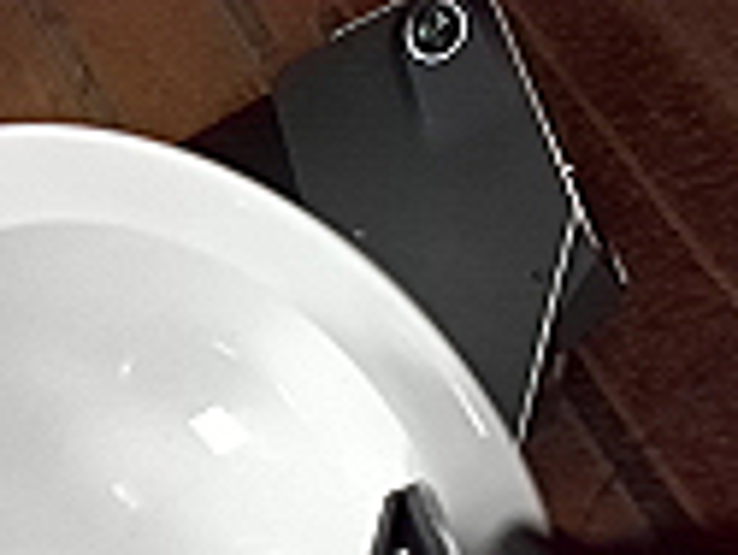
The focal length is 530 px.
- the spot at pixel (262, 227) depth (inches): 5
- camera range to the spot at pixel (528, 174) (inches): 16
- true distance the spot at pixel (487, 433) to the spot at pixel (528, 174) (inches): 13
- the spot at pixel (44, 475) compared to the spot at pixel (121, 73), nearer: spot at pixel (44, 475)
